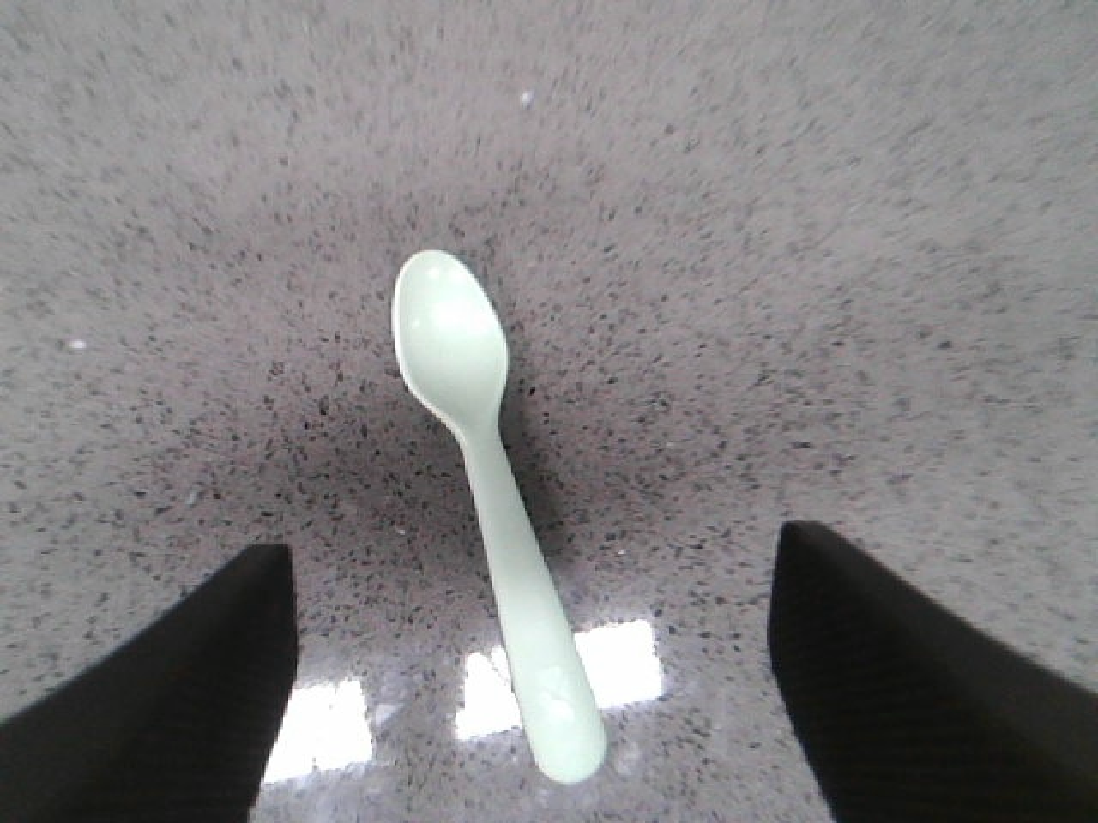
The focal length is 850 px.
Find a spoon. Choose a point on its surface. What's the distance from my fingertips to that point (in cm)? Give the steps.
Where the fingertips would meet: at (530, 591), depth ≈ 12.0 cm
Spoon: at (448, 333), depth ≈ 25.9 cm
Forward = object depth - fingertip depth = 25.9 - 12.0 = 13.9 cm
Right of the fingertips ≈ -2.4 cm
Down from the fingertips ≈ -4.4 cm
Straight-line distance = √(forward² + right² + down²) = √(13.9² + (-2.4)² + (-4.4)²) = 14.8 cm
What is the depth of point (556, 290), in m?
0.277
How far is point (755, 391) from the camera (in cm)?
27.9
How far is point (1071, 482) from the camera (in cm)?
28.5
